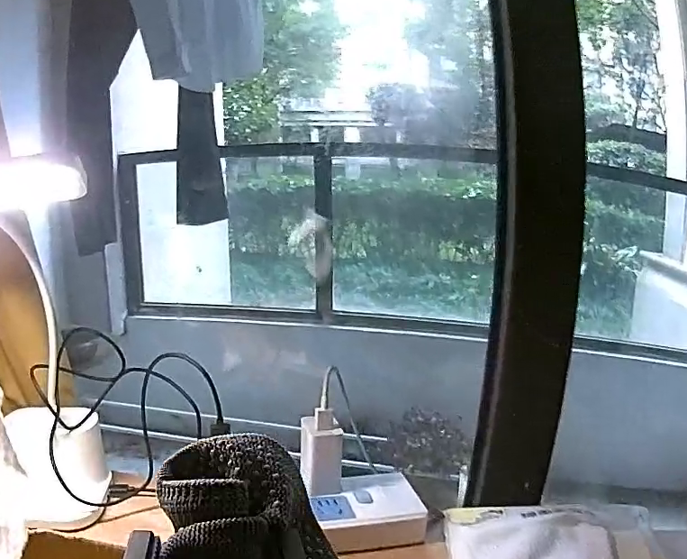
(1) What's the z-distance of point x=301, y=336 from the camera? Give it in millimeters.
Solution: 570
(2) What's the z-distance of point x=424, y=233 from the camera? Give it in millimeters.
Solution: 542
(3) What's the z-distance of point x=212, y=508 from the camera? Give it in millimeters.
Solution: 109
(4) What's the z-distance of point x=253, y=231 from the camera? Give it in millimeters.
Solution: 562
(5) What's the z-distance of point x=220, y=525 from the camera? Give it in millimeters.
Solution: 99
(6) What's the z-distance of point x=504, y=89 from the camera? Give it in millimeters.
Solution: 474
